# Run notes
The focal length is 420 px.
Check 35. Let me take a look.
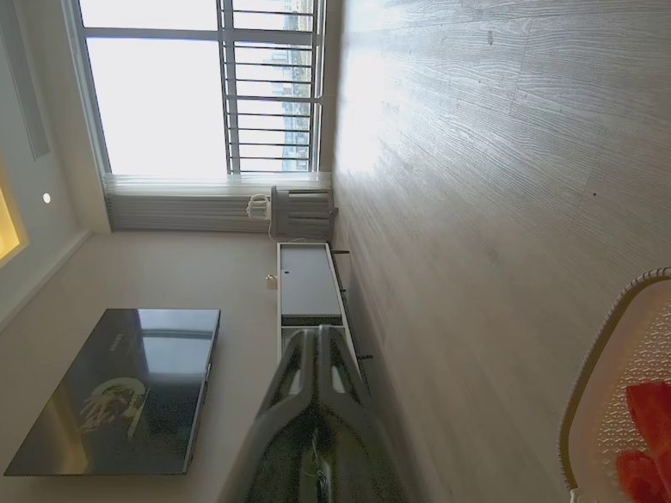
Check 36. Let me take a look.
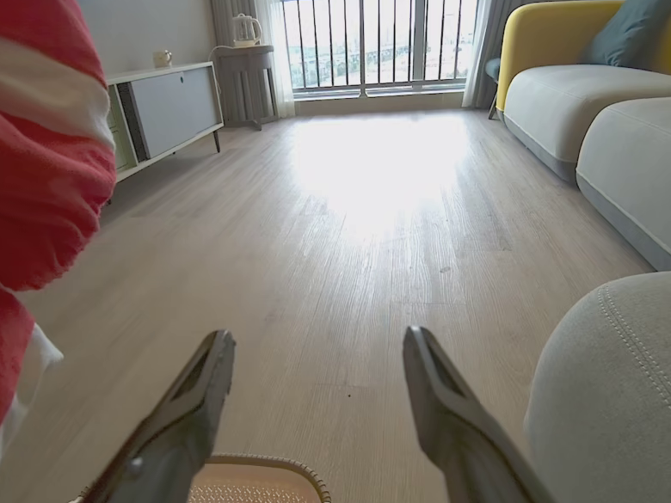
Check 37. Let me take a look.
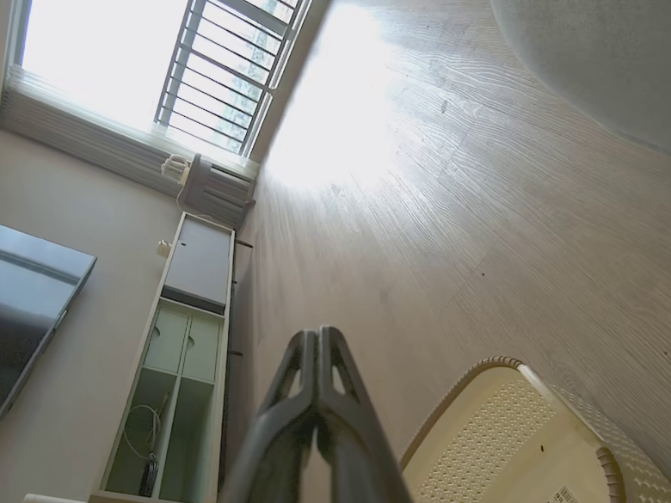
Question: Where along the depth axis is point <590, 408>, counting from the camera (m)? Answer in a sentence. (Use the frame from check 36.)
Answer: From the look of it, point <590, 408> is 0.40 meters from the camera.

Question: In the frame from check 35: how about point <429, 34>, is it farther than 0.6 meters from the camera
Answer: yes

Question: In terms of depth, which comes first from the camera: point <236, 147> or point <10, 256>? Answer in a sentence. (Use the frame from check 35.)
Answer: Looking at point <236, 147> and point <10, 256>, what sits nearer the lens is point <10, 256>.

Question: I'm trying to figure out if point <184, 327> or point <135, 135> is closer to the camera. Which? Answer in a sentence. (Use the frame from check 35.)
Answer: Checking point <184, 327> against point <135, 135>, the one with less depth is point <184, 327>.

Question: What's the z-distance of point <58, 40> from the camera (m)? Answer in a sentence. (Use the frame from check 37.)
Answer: Point <58, 40> appears at a camera distance of 3.07 meters.

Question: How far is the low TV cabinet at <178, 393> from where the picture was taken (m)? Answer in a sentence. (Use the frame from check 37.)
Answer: The camera sees the low TV cabinet at <178, 393> at a depth of 1.54 meters.

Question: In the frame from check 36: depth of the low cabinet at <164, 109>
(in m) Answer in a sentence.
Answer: The depth at the low cabinet at <164, 109> is 1.94 meters.

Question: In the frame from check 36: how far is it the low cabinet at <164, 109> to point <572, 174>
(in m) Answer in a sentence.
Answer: The 3D distance between the low cabinet at <164, 109> and point <572, 174> comes to 1.72 meters.

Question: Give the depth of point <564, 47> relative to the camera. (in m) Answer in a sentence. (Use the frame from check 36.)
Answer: From where the picture was taken, point <564, 47> is about 2.30 meters away.

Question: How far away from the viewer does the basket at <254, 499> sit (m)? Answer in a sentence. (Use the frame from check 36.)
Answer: The range from the camera to the basket at <254, 499> is 0.47 meters.

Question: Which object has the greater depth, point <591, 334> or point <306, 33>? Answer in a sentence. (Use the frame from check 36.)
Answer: Comparing point <591, 334> with point <306, 33>, the object at greater depth is point <306, 33>.

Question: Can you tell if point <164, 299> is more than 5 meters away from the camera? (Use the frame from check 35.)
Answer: no

